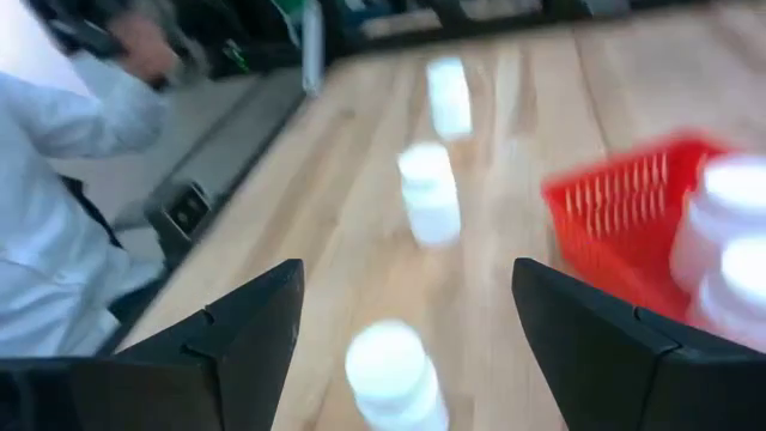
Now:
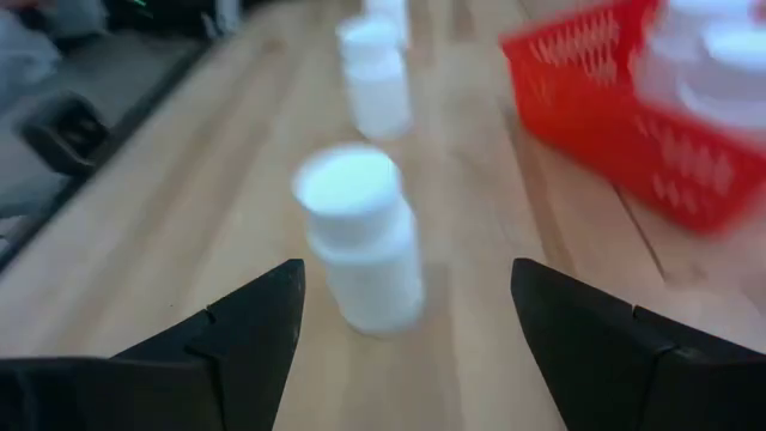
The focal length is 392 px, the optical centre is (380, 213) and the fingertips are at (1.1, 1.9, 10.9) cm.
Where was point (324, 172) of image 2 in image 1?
[363, 346]
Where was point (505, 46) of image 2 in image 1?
[545, 191]
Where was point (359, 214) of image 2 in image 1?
[393, 398]
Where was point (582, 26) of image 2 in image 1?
[622, 175]
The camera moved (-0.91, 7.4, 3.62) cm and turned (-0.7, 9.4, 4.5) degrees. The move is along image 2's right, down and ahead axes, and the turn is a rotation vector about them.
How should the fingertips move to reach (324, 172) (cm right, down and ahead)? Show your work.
Match in image 1: (363, 346)
Lens distortion: small
With the camera's turn undone = (363, 346) rotated by (0.7, -9.4, -4.5) degrees = (308, 347)
Parallax in y = 347 - 172 = 175 px
Pixels from centre = 347 - 213 = 134 px
Depth = (focal length * move down - pixels from centre * move ahead) / parallax = (392 * 7.4 - 134 * 3.62) / 175 = (2900.8 - 485.08) / 175 = 2415.72 / 175 = 13.8 cm
Right of the camera = (x - centre x) * depth / focal length = (324 - 380) * 13.8 / 392 = -2.0 cm
Down from the camera = (y - centre y) * depth / focal length = (172 - 213) * 13.8 / 392 = -1.4 cm
Offset = (right, down, depth) - fingertips = (-2.0, -1.4, 13.8) - (1.1, 1.9, 10.9) = (-3.1, -3.3, 2.9) cm
Between the fingers? no
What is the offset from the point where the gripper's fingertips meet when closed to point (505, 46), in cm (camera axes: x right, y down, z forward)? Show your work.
Match in image 1: (545, 191)
Lens distortion: small
With the camera's turn undone = (545, 191) rotated by (0.7, -9.4, -4.5) degrees = (472, 178)
Parallax in y = 178 - 46 = 132 px
Pixels from centre = 178 - 213 = -35 px
Depth = (focal length * move down - pixels from centre * move ahead) / parallax = (392 * 7.4 - (-35) * 3.62) / 132 = (2900.8 - (-126.7)) / 132 = 3027.5 / 132 = 22.9 cm
Right of the camera = (x - centre x) * depth / focal length = (505 - 380) * 22.9 / 392 = 7.3 cm
Down from the camera = (y - centre y) * depth / focal length = (46 - 213) * 22.9 / 392 = -9.8 cm
Offset = (right, down, depth) - fingertips = (7.3, -9.8, 22.9) - (1.1, 1.9, 10.9) = (6.2, -11.7, 12.0) cm
Between the fingers? no
